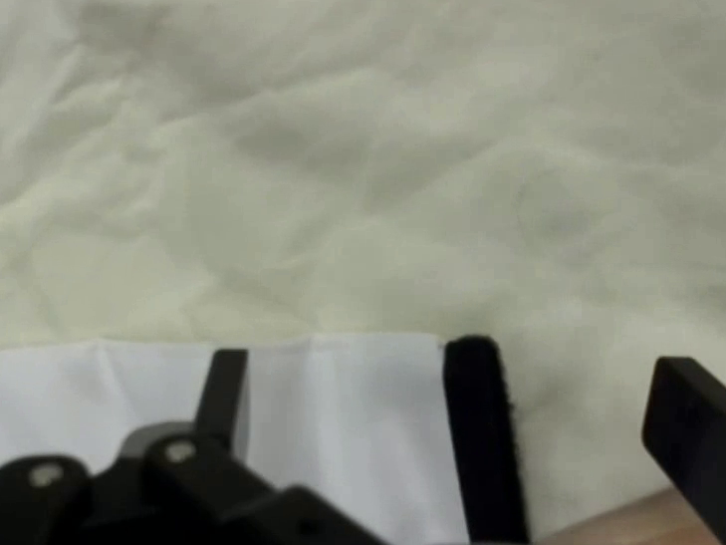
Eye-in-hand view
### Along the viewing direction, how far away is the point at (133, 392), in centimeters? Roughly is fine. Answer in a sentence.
The camera is separated from the point at (133, 392) by 24 centimeters.

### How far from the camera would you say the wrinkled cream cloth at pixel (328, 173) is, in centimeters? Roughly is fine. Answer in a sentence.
The wrinkled cream cloth at pixel (328, 173) appears at a camera distance of 22 centimeters.

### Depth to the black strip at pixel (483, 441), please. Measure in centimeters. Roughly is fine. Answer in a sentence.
The black strip at pixel (483, 441) is at a depth of 20 centimeters.

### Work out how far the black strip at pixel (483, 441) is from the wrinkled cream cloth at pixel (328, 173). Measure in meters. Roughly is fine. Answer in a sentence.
A straight line from the black strip at pixel (483, 441) to the wrinkled cream cloth at pixel (328, 173) would be 0.09 meters long.

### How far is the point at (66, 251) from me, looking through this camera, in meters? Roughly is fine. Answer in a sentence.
The point at (66, 251) lies at roughly 0.24 meters from the camera.

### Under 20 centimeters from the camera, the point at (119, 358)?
nope

